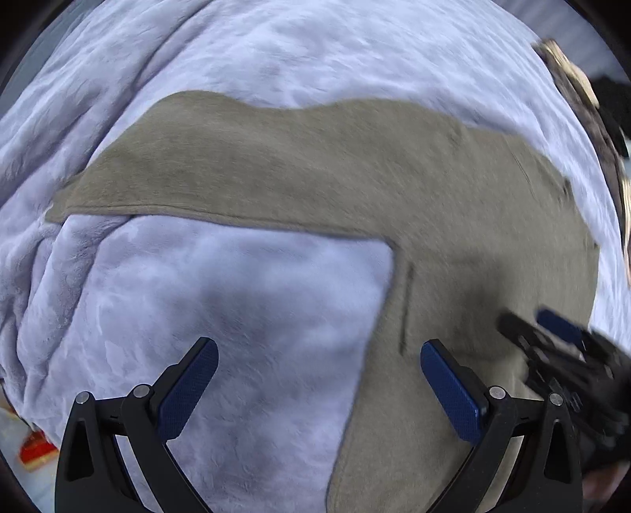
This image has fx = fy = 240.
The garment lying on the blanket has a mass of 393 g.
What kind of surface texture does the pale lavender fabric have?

Soft, plush and fuzzy

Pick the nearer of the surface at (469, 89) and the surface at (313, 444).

surface at (313, 444)

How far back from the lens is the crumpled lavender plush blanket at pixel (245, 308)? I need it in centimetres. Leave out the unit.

17.4

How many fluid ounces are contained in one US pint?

16 fluid ounces

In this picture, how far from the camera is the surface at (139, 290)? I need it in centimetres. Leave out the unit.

16.5

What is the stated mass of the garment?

393 g

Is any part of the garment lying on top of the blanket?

Yes, the garment is lying on top of the blanket.

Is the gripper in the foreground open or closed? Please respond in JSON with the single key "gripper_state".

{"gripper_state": "open"}

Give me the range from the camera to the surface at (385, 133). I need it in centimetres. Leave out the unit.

18.8

